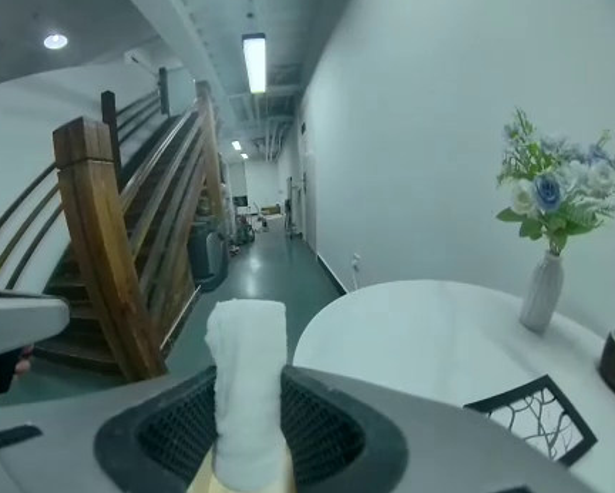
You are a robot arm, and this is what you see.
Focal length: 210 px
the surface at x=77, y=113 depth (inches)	52
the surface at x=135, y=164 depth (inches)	91
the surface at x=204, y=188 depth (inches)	93
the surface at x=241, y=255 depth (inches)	119
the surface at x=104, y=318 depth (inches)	22
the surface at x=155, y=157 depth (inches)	38
